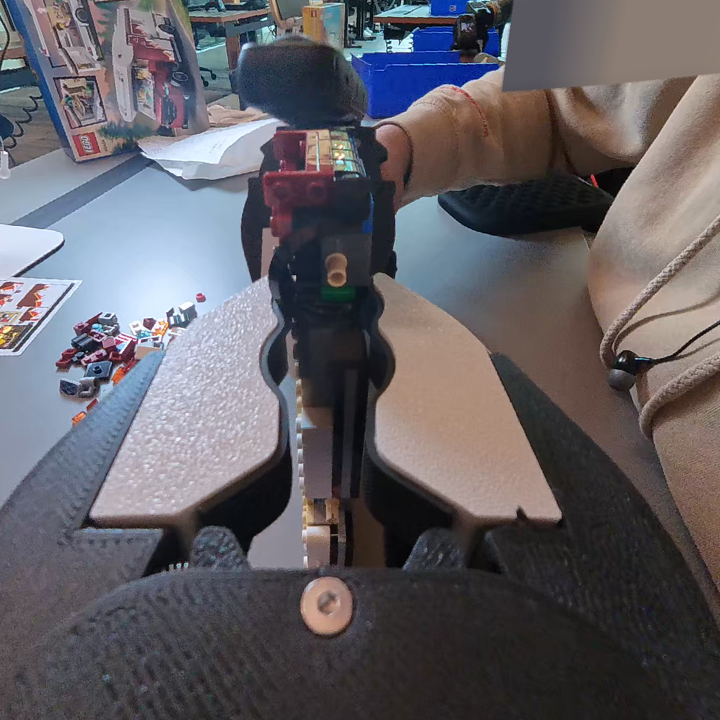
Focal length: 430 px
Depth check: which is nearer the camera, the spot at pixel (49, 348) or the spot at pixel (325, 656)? spot at pixel (325, 656)
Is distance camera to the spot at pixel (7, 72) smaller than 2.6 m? yes
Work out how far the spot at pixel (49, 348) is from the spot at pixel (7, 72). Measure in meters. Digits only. 2.036
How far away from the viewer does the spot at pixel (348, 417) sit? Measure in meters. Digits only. 0.131
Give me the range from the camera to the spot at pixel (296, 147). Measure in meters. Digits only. 0.113
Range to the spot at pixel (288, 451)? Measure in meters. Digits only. 0.079
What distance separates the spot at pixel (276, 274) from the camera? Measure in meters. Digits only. 0.114
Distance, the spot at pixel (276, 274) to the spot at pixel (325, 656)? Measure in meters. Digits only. 0.086
